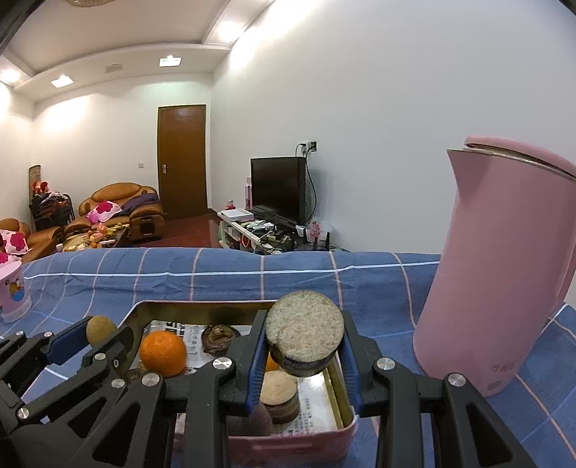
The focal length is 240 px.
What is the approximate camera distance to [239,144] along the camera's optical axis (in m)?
2.83

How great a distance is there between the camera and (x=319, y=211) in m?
1.64

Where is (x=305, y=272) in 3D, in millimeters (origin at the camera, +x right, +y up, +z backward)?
(21, -46, -291)

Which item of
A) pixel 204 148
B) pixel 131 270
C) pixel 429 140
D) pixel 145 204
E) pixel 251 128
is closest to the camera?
pixel 131 270

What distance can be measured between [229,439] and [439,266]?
230mm

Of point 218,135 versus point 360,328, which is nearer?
point 360,328

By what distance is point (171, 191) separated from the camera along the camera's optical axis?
3942 millimetres

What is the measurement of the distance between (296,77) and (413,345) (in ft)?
6.53

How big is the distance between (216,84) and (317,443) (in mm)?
4587

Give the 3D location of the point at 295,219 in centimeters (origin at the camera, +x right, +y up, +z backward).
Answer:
(5.3, 10.2, -164.6)

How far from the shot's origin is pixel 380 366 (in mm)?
68

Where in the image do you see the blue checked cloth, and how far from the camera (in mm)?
(220,271), 294 mm

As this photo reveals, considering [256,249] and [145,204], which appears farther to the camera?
[145,204]

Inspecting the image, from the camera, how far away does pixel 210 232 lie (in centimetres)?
344.2

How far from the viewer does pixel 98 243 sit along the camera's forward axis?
152.1 cm

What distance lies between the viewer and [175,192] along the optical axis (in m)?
4.00

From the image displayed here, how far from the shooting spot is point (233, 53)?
2.80 meters

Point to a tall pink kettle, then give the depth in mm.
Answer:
(504, 267), 114 mm

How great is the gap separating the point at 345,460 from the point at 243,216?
208.7 cm
